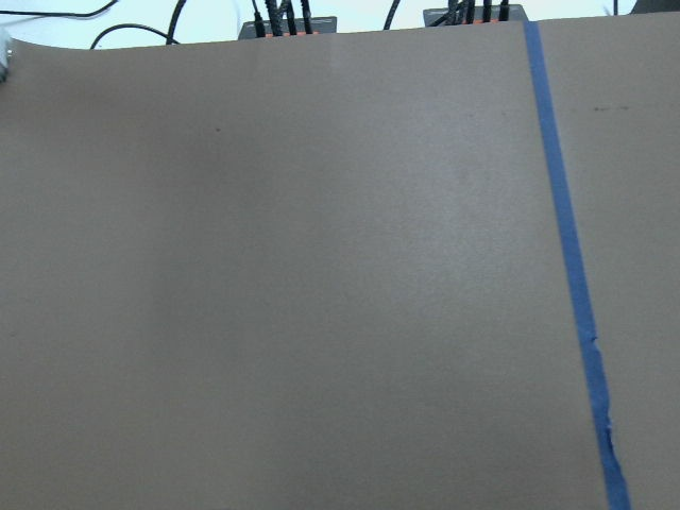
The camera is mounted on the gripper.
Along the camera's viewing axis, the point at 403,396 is 26 cm out.
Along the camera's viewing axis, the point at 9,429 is 27 cm out.
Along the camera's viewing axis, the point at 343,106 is 33 cm out.
